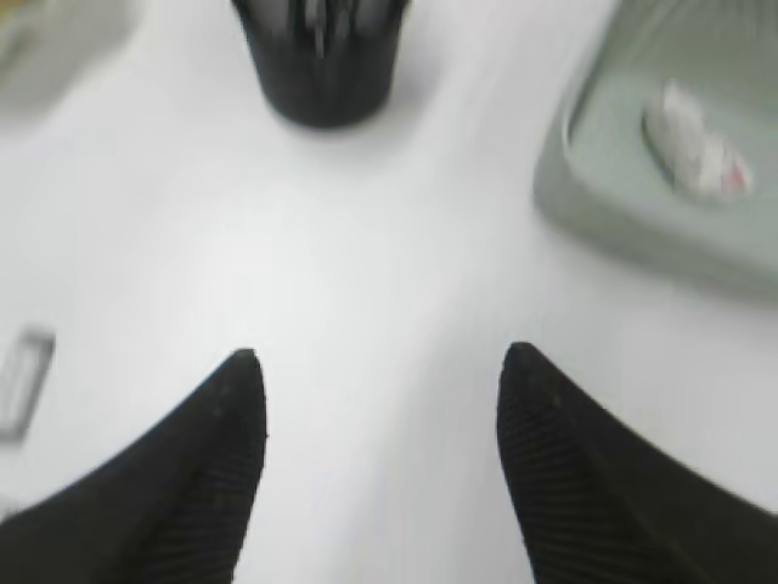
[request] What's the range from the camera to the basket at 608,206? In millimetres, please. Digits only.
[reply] 259
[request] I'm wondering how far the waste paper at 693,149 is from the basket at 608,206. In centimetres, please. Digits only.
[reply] 10.2
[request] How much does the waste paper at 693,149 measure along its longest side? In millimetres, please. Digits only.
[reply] 71
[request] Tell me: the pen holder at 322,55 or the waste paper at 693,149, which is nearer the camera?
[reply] pen holder
